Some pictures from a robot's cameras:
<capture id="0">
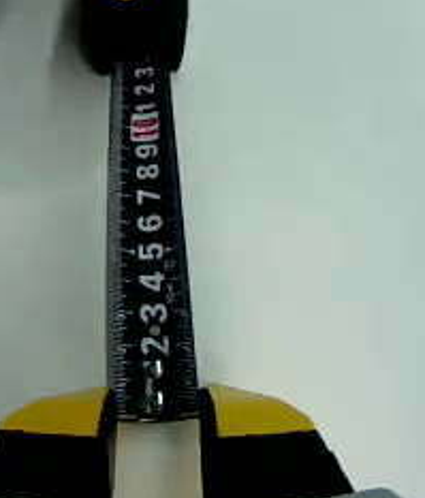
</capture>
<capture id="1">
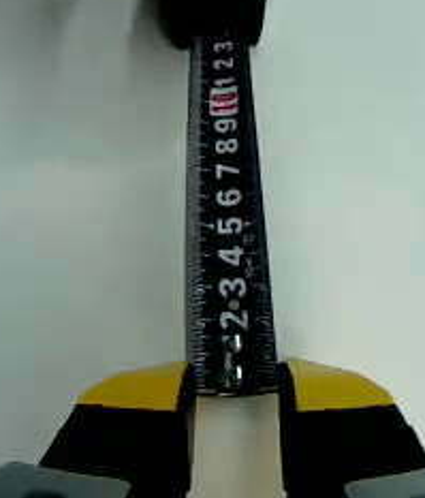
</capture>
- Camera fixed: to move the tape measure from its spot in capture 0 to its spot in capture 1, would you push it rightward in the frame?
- Yes
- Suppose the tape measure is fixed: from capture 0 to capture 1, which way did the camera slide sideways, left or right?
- Left
